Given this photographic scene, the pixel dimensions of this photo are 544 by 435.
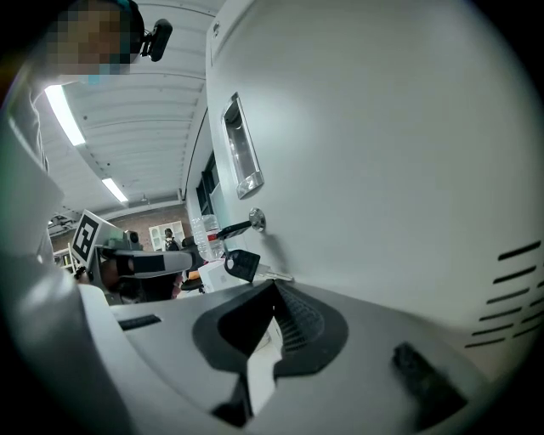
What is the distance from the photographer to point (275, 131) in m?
0.07

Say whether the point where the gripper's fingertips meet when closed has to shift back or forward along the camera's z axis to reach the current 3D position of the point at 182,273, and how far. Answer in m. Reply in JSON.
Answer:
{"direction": "forward", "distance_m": 0.049}

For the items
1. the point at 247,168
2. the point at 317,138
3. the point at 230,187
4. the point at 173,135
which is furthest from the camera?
the point at 173,135

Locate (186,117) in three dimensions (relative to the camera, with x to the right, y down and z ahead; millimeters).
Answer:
(-1366, -1561, 1518)

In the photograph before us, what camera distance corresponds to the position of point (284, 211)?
0.09m

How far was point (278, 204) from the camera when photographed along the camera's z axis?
8.8cm

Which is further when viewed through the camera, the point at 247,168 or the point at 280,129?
the point at 247,168

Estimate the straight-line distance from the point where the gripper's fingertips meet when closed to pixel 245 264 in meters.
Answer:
0.02

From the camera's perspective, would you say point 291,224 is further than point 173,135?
No

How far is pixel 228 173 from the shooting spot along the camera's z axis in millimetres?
137

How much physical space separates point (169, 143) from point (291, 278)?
2.98 meters

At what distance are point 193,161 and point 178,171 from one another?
925mm

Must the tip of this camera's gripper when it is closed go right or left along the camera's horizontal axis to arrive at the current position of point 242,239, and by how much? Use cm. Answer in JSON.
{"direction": "left", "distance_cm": 2.6}

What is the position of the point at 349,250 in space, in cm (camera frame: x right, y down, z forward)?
(3.8, 1.7, 5.7)

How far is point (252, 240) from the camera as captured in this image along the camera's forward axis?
0.12 metres

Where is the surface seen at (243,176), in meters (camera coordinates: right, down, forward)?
(-0.026, -0.035, 0.110)

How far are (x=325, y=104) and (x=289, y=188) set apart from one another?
0.05 meters

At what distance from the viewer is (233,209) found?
142mm

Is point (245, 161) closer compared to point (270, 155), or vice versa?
point (270, 155)

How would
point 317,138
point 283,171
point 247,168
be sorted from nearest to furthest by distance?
1. point 317,138
2. point 283,171
3. point 247,168

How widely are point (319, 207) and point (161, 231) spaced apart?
4.73 m

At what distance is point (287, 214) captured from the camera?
0.272 ft

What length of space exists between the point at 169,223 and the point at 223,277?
3787 mm

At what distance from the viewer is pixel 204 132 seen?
175.3cm

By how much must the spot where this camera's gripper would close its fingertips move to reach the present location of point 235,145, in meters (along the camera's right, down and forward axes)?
(-0.029, -0.121, 0.007)

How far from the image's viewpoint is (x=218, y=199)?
2390mm

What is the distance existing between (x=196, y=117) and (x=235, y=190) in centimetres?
232.5
